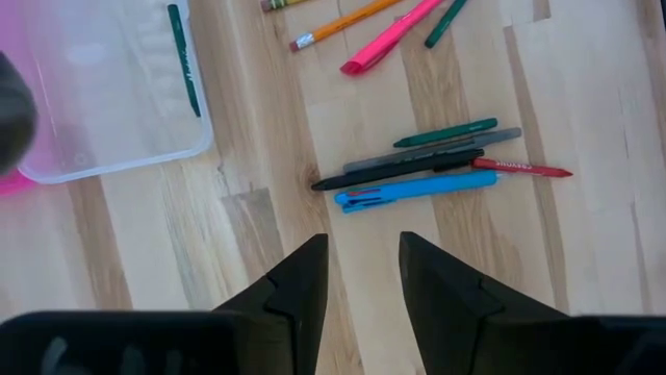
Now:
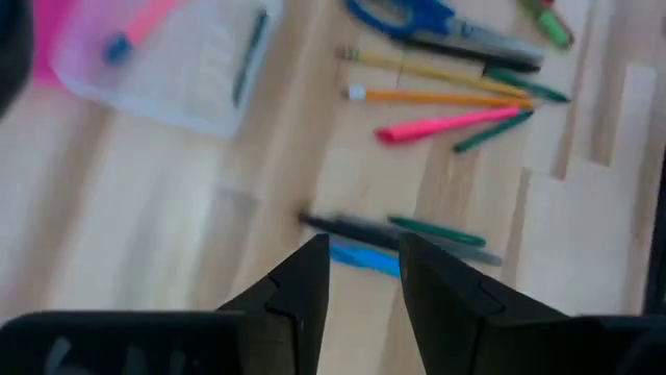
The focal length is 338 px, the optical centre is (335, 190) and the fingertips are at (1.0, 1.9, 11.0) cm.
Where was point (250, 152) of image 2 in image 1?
[237, 150]
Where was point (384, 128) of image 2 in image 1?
[348, 60]
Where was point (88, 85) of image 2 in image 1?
[65, 173]
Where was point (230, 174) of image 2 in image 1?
[230, 179]
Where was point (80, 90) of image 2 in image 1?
[60, 179]
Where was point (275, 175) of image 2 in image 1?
[269, 159]
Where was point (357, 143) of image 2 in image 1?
[329, 89]
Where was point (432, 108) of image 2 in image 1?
[385, 14]
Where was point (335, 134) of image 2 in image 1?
[305, 91]
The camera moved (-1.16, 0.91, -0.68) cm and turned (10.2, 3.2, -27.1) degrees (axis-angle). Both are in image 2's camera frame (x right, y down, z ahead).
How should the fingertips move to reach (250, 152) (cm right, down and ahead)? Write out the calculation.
In image 1: (237, 150)
Lens distortion: small
Corrected for the turn = (237, 150) rotated by (-10.2, -3.2, 27.1) degrees = (234, 163)
Parallax in x = 234 - 250 = -16 px
Pixels from centre = 234 - 335 = -101 px
Depth = (focal length * move right - pixels from centre * move ahead) / parallax = (338 * (-1.16) - (-101) * (-0.68)) / (-16) = (-392.08 - 68.68) / (-16) = -460.76 / (-16) = 28.8 cm
Right of the camera = (x - centre x) * depth / focal length = (250 - 335) * 28.8 / 338 = -7.2 cm
Down from the camera = (y - centre y) * depth / focal length = (152 - 190) * 28.8 / 338 = -3.2 cm
From the fingertips = (right, down, depth) - fingertips = (-7.2, -3.2, 28.8) - (1.0, 1.9, 11.0) = (-8.2, -5.1, 17.8) cm
Between the fingers? no
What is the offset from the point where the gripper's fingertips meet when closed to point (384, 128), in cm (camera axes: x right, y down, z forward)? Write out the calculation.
In image 1: (348, 60)
Lens distortion: small
Corrected for the turn = (348, 60) rotated by (-10.2, -3.2, 27.1) degrees = (371, 138)
Parallax in x = 371 - 384 = -13 px
Pixels from centre = 371 - 335 = 36 px
Depth = (focal length * move right - pixels from centre * move ahead) / parallax = (338 * (-1.16) - 36 * (-0.68)) / (-13) = (-392.08 - (-24.48)) / (-13) = -367.6 / (-13) = 28.3 cm
Right of the camera = (x - centre x) * depth / focal length = (384 - 335) * 28.3 / 338 = 4.1 cm
Down from the camera = (y - centre y) * depth / focal length = (128 - 190) * 28.3 / 338 = -5.2 cm
From the fingertips = (right, down, depth) - fingertips = (4.1, -5.2, 28.3) - (1.0, 1.9, 11.0) = (3.1, -7.1, 17.3) cm
Between the fingers? no
